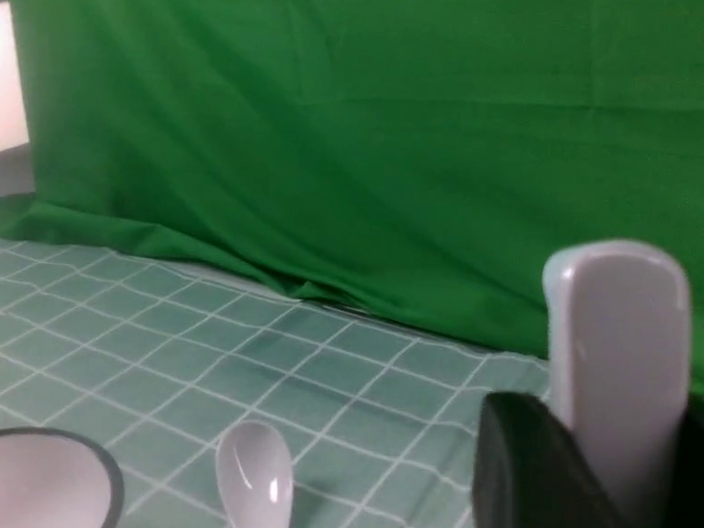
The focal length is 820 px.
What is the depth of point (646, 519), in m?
0.112
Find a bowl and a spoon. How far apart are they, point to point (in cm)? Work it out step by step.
Bowl: pixel (12, 492), depth ≈ 37.9 cm
Spoon: pixel (254, 462), depth ≈ 41.2 cm
Difference in the image plane ≈ 11.0 cm
Depth difference = 41.2 − 37.9 = 3.3 cm
Total distance = √(difference in the image plane² + depth difference²) = √(11.0² + 3.3²) = 11.5 cm
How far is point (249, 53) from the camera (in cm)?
58.8
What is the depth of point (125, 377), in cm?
52.3
